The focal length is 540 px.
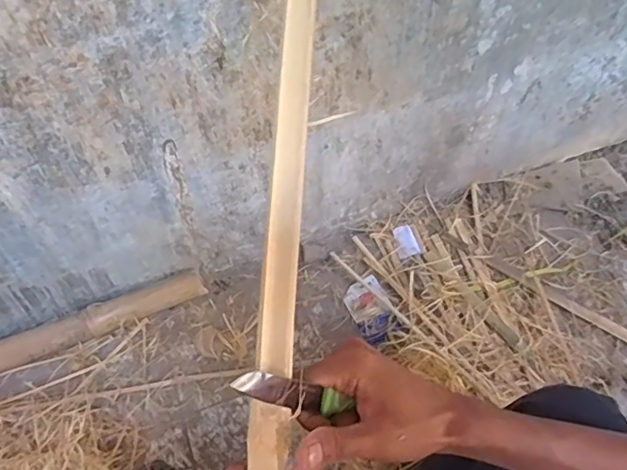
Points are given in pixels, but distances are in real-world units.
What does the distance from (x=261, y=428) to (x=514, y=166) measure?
4.036 ft

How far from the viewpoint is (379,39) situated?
0.954 m

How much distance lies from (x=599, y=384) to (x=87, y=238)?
1025mm

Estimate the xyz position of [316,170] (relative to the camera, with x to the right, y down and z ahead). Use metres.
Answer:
(0.006, -0.136, 1.134)

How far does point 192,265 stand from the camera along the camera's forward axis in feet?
3.971

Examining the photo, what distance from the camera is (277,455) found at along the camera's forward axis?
1.109 feet

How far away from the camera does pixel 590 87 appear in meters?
1.287

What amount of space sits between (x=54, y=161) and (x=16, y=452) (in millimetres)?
516

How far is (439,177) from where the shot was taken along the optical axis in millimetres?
1319

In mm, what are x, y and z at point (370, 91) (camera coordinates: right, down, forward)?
(108, -274, 1025)

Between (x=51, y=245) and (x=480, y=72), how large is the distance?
91.4 centimetres

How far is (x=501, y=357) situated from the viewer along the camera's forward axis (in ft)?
3.492

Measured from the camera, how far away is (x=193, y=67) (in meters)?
0.858

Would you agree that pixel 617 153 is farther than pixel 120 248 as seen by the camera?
Yes

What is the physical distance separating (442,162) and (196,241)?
605 millimetres

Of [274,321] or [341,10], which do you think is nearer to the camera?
[274,321]

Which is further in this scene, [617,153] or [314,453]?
[617,153]

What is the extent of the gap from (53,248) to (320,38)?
638 mm

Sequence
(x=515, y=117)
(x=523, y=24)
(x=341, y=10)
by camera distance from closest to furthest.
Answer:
(x=341, y=10), (x=523, y=24), (x=515, y=117)

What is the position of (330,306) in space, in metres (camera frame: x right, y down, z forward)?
(0.037, 0.158, 1.190)

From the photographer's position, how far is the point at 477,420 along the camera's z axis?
1.251 ft

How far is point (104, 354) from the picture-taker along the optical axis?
3.706ft

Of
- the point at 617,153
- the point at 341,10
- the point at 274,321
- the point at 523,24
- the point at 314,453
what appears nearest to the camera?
the point at 314,453
